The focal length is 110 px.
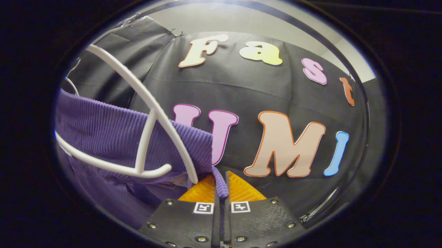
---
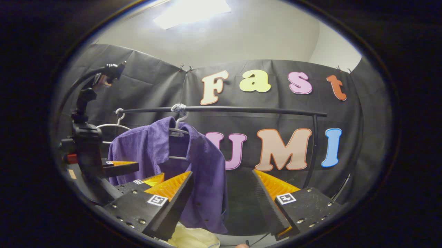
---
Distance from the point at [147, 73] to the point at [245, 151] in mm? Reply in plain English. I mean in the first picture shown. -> Somewhere around 729 millimetres.
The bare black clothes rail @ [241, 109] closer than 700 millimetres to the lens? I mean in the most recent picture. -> yes
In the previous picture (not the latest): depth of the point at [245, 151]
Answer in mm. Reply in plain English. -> Roughly 396 millimetres from the viewpoint.
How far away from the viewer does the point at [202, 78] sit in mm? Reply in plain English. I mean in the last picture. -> Its depth is about 968 millimetres.
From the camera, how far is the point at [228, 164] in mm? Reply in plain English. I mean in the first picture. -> It's roughly 405 millimetres from the lens.
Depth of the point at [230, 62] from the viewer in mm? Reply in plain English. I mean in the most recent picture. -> Maybe 941 millimetres.
